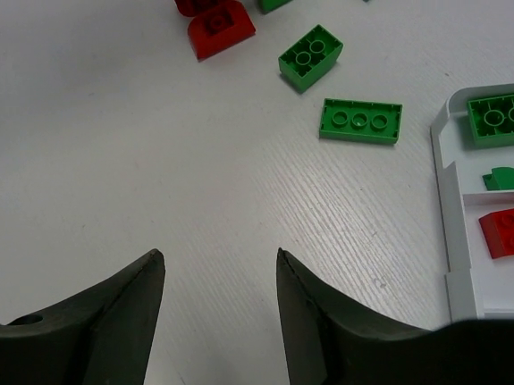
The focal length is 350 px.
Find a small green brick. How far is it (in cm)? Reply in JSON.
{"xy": [495, 115], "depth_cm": 26.3}
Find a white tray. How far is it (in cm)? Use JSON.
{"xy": [465, 203], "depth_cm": 26.0}
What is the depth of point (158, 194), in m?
0.330
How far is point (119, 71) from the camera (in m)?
0.372
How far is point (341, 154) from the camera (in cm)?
30.1
